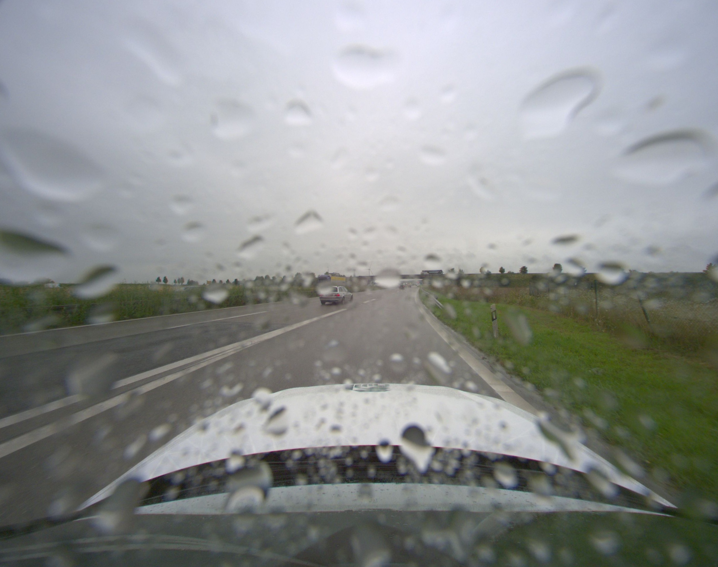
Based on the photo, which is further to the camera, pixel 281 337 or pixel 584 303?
pixel 584 303

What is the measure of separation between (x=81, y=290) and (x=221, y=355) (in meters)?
11.0

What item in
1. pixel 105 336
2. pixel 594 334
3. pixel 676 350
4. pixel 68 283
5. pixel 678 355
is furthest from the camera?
pixel 68 283

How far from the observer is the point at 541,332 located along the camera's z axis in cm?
879

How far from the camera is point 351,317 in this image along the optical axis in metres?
12.2

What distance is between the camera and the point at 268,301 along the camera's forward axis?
2290cm

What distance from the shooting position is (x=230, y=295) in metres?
18.9

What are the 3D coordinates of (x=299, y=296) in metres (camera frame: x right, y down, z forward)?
(-7.00, 1.58, 28.90)

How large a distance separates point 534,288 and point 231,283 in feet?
78.4

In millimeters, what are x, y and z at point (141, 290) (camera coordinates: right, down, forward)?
(-11337, 438, 13691)

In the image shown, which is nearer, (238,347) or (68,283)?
(238,347)

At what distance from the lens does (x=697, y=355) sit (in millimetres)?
5873

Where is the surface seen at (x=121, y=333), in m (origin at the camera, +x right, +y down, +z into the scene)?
(-7.31, 1.54, 8.10)

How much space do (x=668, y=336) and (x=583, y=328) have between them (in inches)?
125

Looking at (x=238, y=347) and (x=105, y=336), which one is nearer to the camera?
(x=238, y=347)

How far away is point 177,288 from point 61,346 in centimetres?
1040

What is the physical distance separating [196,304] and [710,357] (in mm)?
19572

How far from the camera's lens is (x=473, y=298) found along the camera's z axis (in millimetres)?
27113

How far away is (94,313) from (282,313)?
7284mm

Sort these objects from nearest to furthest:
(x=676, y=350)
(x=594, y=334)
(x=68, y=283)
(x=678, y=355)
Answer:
1. (x=678, y=355)
2. (x=676, y=350)
3. (x=594, y=334)
4. (x=68, y=283)

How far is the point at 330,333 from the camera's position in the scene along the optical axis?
323 inches

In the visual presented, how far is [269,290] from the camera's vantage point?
84.5 feet

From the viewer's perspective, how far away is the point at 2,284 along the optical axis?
9777mm
